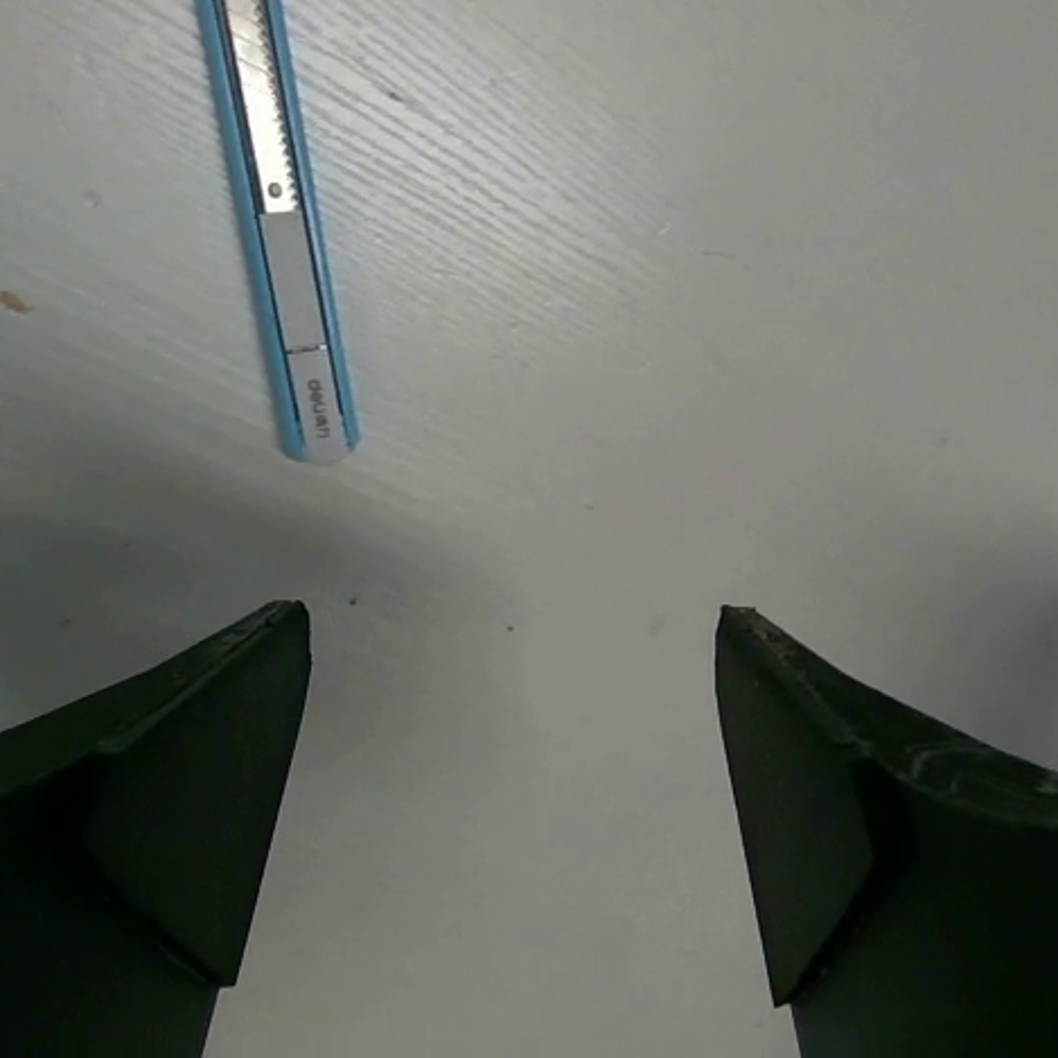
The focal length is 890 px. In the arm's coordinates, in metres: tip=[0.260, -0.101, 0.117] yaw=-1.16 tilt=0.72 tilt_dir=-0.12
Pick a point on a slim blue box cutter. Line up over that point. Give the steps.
Slim blue box cutter: at (274, 109)
Going straight down, the gripper lands at: (369, 490)
Offset right in the image: about -0.019 m
Offset up in the image: about 0.093 m
Image right, in the arm's axes = (cos(yaw), sin(yaw)) = (cos(-1.16), sin(-1.16)) = (0.399, -0.917)
Image up, in the arm's axes = (-sin(yaw), cos(yaw)) = (0.917, 0.399)
Move = offset right * image right + offset up * image up = -0.019 * (0.399, -0.917) + 0.093 * (0.917, 0.399) = (0.078, 0.055) m
New position = tip + move = (0.260, -0.101) + (0.078, 0.055) = (0.338, -0.046) m
Length of the move = sqrt(0.078^2 + 0.055^2) = 0.095 m
Lined up before the move (within 0.02 m)? 0.095 >= 0.02, so no
